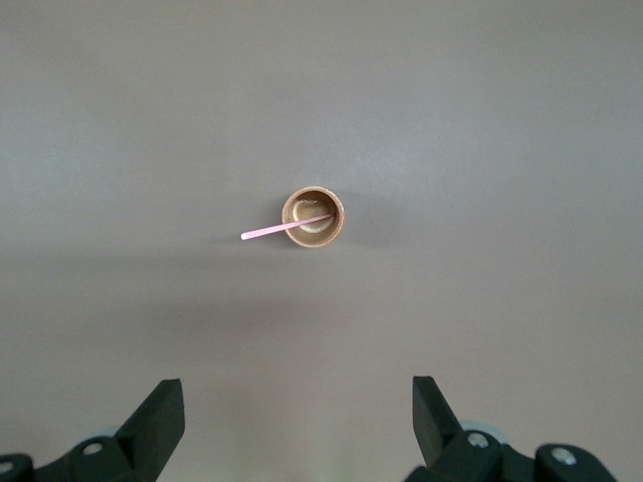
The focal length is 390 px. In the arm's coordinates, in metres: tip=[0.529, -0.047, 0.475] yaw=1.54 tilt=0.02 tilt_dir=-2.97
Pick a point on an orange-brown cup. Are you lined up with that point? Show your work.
Orange-brown cup: at (311, 201)
Going straight down, the gripper lands at: (315, 250)
Error right in the image ≈ -0.004 m
Error up in the image ≈ 0.079 m
Image right, in the arm's axes = (cos(yaw), sin(yaw)) = (cos(1.54), sin(1.54)) = (0.031, 1.000)
Image up, in the arm's axes = (-sin(yaw), cos(yaw)) = (-1.000, 0.031)
Move = error right · image right + error up · image up = -0.004 · (0.031, 1.000) + 0.079 · (-1.000, 0.031) = (-0.079, -0.002) m
Goal = tip + move = (0.529, -0.047) + (-0.079, -0.002) = (0.450, -0.049) m
Distance to move = √((-0.079)² + (-0.002)²) = 0.079 m
Lined up (within 0.02 m)? 0.079 ≥ 0.02, so no
